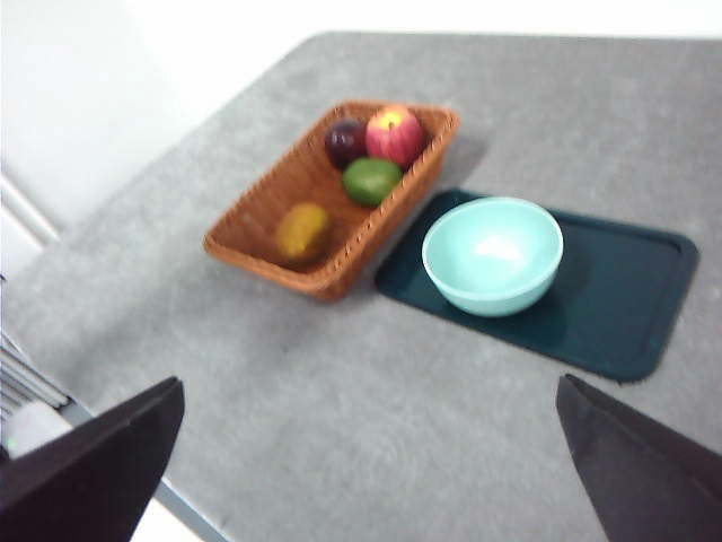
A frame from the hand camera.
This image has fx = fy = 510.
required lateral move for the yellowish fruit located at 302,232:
Left.
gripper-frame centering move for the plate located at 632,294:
9 in to the right, then 4 in down.
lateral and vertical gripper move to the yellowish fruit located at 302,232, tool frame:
3 in to the left, then 3 in down.
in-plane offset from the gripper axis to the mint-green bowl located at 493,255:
5 in to the right, then 4 in down.
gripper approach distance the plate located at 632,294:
12 in.
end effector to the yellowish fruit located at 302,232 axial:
16 in.
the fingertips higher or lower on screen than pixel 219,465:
Higher.
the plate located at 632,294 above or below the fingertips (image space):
Above.
